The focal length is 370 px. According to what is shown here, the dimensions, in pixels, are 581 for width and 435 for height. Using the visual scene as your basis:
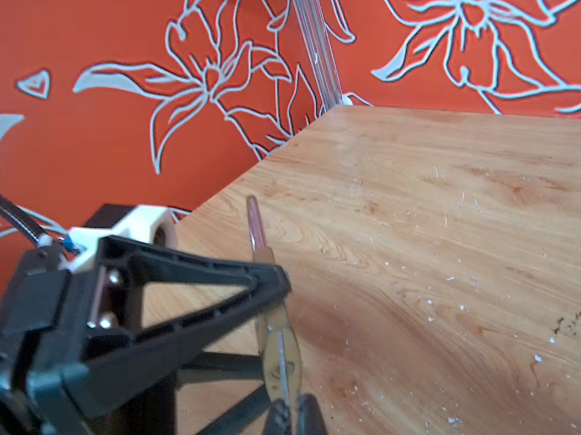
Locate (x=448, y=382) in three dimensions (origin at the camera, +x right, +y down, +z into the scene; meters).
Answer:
(0.116, 0.113, 0.280)

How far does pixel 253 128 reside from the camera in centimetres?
73.1

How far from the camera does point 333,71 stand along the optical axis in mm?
780

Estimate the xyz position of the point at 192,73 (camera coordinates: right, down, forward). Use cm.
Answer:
(-16.8, -23.2, 63.3)

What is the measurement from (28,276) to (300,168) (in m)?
0.506

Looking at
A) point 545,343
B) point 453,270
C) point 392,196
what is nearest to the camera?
point 545,343

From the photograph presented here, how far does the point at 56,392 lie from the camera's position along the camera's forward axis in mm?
112

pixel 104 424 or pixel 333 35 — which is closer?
pixel 104 424

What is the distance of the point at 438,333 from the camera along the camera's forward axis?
1.024ft

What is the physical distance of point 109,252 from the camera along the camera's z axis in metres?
0.156

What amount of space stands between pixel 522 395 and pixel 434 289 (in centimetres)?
10.6

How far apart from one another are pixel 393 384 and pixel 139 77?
0.540 metres

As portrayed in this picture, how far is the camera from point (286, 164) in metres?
0.652

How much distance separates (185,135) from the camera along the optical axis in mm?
652

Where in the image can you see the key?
(282, 371)

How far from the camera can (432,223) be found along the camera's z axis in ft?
1.354

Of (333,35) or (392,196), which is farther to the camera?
(333,35)

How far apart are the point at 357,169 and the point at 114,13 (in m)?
0.419
